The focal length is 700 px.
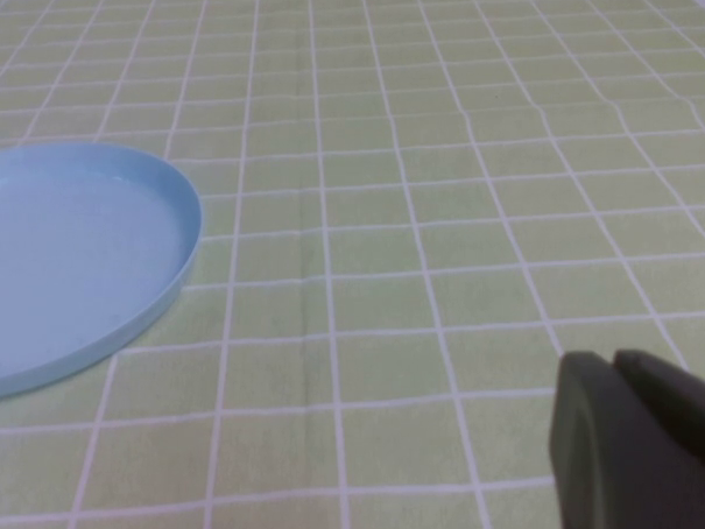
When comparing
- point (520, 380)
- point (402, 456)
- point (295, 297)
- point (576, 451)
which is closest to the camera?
point (576, 451)

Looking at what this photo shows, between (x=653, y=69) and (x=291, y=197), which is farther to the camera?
(x=653, y=69)

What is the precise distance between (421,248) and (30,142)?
26.3cm

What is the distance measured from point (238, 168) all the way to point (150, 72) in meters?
0.153

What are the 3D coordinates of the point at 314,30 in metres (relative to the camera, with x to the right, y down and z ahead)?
(-0.031, -0.190, 0.573)

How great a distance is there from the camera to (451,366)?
29.9 cm

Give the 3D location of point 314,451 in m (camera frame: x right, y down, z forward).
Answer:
(-0.015, 0.071, 0.267)

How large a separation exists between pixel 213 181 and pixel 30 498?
208mm

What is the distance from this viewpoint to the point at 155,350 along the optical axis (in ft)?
1.008

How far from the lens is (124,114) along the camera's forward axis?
1.540 feet

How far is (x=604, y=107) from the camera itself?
467 mm

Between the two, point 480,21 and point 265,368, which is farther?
point 480,21

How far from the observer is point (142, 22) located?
59.1cm

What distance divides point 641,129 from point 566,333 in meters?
0.194

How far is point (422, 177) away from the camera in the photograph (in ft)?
1.338

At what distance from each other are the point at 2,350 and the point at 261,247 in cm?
12.8

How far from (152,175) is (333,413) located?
189mm

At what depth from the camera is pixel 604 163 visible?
41.6cm

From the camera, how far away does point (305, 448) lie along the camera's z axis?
10.56 inches

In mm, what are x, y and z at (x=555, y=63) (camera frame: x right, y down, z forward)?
(148, -147, 519)

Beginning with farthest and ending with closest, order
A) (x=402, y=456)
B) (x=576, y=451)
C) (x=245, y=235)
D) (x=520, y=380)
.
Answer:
1. (x=245, y=235)
2. (x=520, y=380)
3. (x=402, y=456)
4. (x=576, y=451)

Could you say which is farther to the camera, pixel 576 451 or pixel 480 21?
pixel 480 21

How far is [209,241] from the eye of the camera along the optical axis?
365 millimetres
